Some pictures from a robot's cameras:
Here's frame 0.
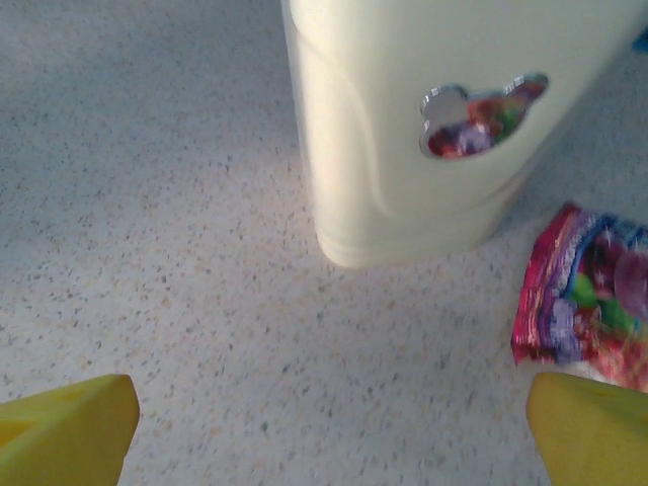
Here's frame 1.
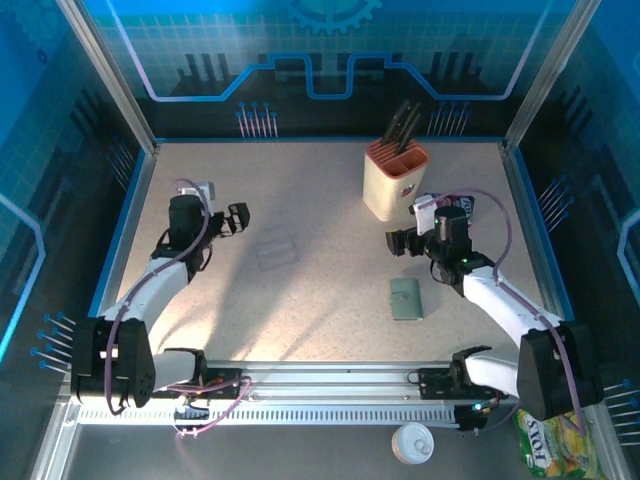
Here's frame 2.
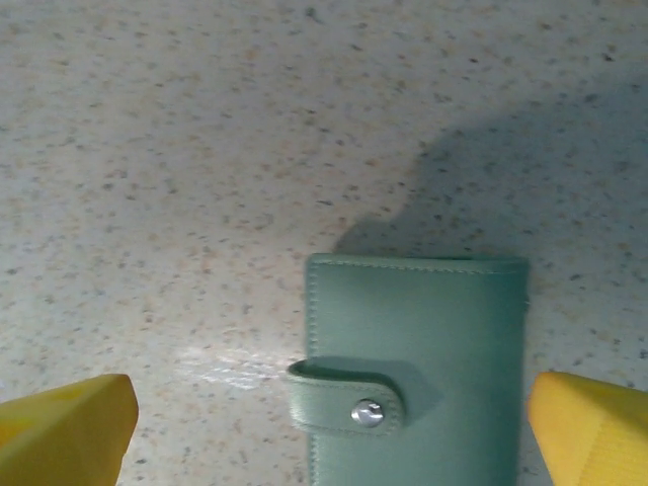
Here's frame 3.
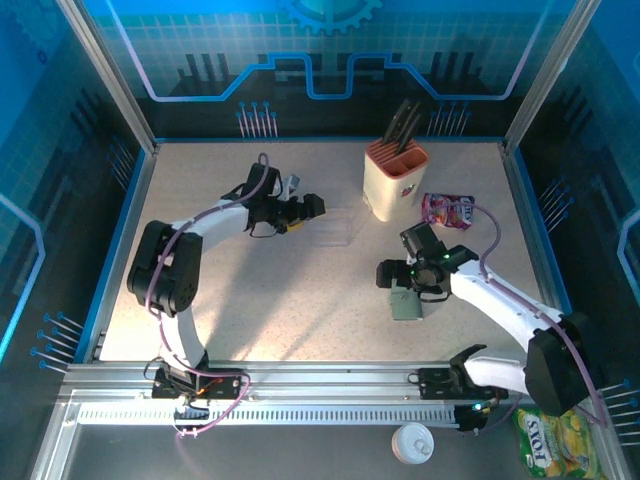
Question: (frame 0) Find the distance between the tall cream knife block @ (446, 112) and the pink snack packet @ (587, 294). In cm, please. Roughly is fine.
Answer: 13

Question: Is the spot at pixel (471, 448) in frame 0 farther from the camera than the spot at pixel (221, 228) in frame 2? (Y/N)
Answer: Y.

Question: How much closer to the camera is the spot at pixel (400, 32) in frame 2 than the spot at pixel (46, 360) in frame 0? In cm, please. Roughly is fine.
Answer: 9

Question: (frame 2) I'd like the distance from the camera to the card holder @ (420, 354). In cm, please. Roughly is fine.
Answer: 13

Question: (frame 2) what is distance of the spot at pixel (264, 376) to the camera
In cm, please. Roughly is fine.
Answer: 17

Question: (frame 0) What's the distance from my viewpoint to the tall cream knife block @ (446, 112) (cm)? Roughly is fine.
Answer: 14

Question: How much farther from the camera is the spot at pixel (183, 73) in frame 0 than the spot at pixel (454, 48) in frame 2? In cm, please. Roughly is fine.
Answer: 22

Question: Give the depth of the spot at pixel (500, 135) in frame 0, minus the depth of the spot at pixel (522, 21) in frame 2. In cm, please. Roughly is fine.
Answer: 3

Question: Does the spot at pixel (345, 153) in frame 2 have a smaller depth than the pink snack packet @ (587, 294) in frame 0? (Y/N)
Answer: Y.

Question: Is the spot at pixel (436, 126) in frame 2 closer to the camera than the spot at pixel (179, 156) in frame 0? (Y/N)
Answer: Y.

